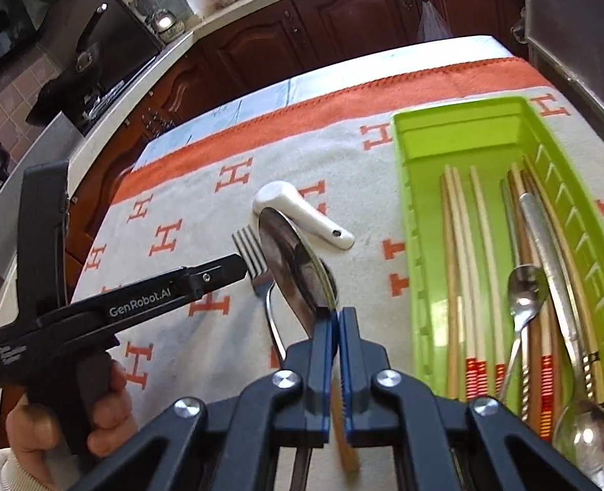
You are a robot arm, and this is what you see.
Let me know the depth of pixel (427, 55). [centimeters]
35.8 cm
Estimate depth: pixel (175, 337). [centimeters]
25.7 cm
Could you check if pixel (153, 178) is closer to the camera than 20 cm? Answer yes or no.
no
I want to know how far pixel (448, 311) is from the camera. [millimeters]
173 mm
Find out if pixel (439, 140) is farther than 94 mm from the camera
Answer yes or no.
yes
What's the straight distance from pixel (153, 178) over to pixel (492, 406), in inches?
20.0 in
